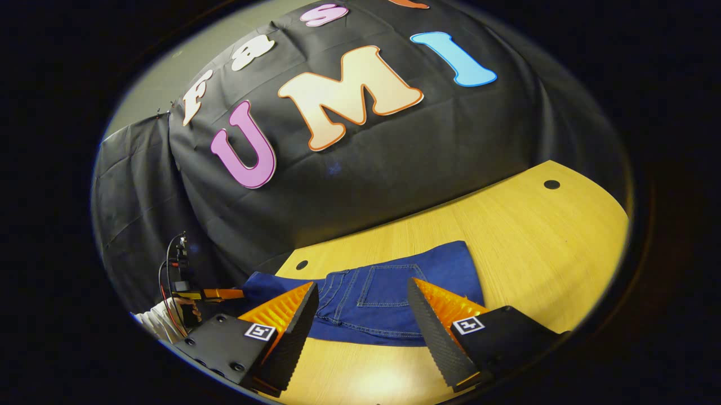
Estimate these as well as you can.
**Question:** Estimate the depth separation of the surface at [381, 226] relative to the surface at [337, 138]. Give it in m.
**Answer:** 0.115 meters

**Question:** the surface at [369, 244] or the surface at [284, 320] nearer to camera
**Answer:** The surface at [284, 320]

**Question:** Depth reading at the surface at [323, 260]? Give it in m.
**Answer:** 0.549 meters

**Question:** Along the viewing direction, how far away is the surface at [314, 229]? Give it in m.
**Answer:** 0.656 meters

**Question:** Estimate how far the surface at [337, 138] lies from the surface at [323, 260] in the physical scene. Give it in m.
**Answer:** 0.426 meters

